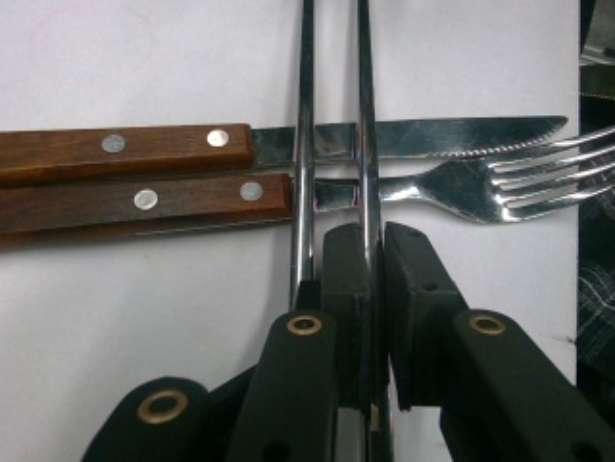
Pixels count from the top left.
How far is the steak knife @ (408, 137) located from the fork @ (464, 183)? 2.2cm
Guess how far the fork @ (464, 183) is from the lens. 12.1cm
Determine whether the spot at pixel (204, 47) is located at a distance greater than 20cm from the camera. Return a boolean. false
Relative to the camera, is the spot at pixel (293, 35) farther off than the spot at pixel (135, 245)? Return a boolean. true
